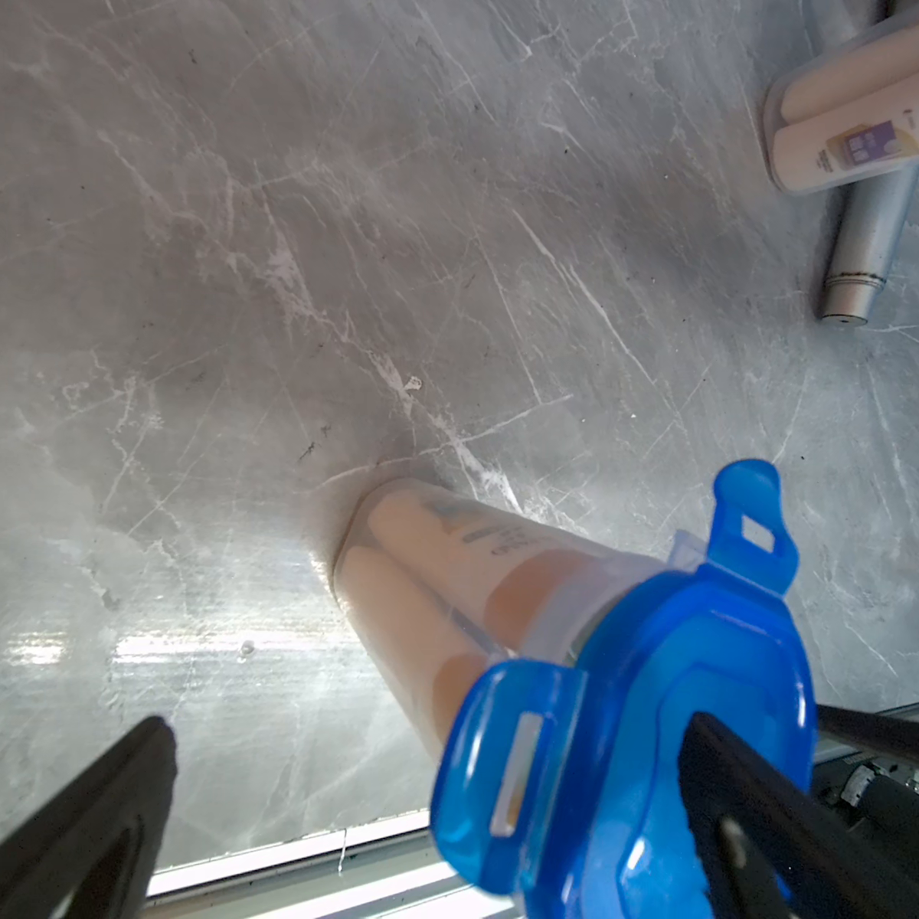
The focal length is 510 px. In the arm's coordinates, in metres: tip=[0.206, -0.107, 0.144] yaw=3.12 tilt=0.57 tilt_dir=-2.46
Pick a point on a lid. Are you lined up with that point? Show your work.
Lid: at (576, 837)
Where the gripper would land: (429, 742)
Gap right in the picture ≈ 0.017 m
Gap up in the picture ≈ -0.010 m
Picture right, in the arm's axes = (cos(yaw), sin(yaw)) = (cos(3.12), sin(3.12)) = (-1.000, 0.022)
Picture up, in the arm's axes = (-sin(yaw), cos(yaw)) = (-0.022, -1.000)
Move = gap right × picture right + gap up × picture up = 0.017 × (-1.000, 0.022) + (-0.010) × (-0.022, -1.000) = (-0.017, 0.010) m
Goal = tip + move = (0.206, -0.107) + (-0.017, 0.010) = (0.189, -0.097) m
Length of the move = √((-0.017)² + 0.010²) = 0.01972 m
Lined up (within 0.02 m)? 0.01972 < 0.02, so yes
